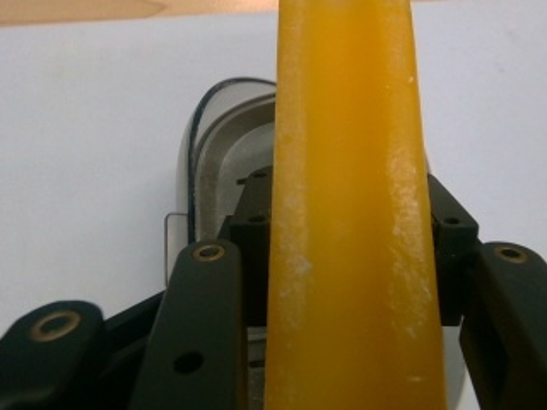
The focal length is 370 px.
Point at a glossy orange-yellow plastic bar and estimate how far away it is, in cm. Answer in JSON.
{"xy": [352, 344], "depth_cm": 6.8}
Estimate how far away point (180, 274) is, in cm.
7.1
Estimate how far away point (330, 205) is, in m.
0.07
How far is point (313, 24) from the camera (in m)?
0.09
